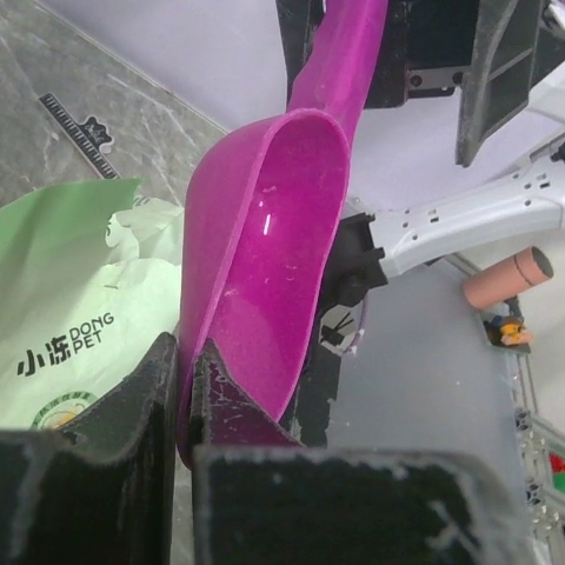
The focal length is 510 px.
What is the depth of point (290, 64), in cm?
22.6
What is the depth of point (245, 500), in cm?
3.2
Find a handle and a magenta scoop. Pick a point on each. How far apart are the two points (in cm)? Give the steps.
Handle: pixel (332, 81), depth ~ 18.1 cm
Magenta scoop: pixel (270, 246), depth ~ 18.5 cm
Gap across the image ~ 6.3 cm
Depth gap = 18.5 - 18.1 = 0.4 cm
Distance = sqrt(gap across the image**2 + depth gap**2) = sqrt(6.3**2 + 0.4**2) = 6.3 cm
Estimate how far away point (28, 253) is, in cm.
22.8
